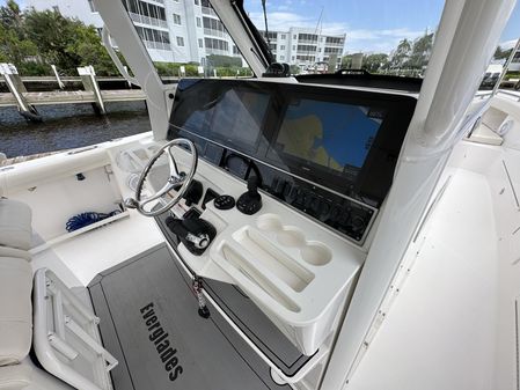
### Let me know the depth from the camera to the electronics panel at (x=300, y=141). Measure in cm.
approx. 107.6 cm

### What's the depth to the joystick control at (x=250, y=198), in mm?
approx. 1048 mm

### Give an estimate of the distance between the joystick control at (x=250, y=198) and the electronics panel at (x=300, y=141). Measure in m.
approx. 0.304 m

